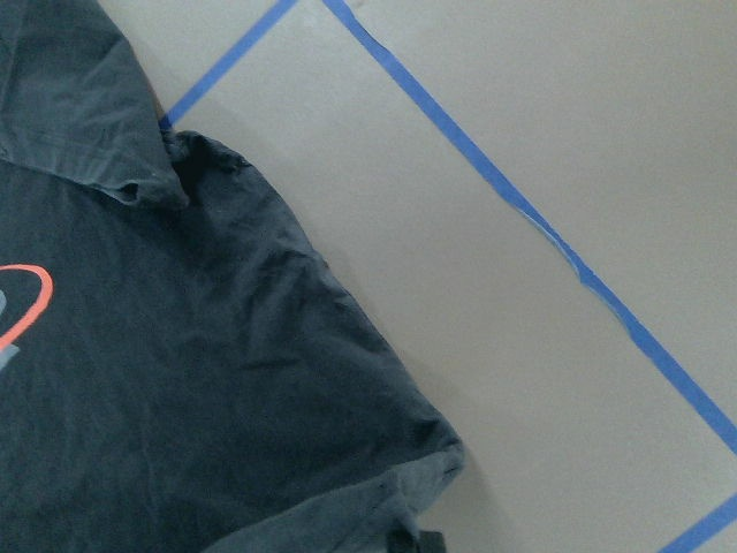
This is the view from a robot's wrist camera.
- Estimate depth: the surface at column 210, row 363.
A) 0.17m
B) 0.34m
C) 0.08m
- B
- State how much farther from the camera the surface at column 53, row 85 is than the surface at column 503, row 317.
A) 0.06m
B) 0.08m
- A
- What is the distance between the camera and the surface at column 530, row 482?
A) 0.18m
B) 0.31m
- B
- Depth reading at the surface at column 585, row 380?
A) 0.18m
B) 0.30m
- B
- How far off is the surface at column 638, row 515 from whoever took this picture?
A) 0.63m
B) 1.33m
C) 0.29m
- C
- What distance separates the surface at column 400, row 537 from the camera?
A) 0.25m
B) 0.17m
- B
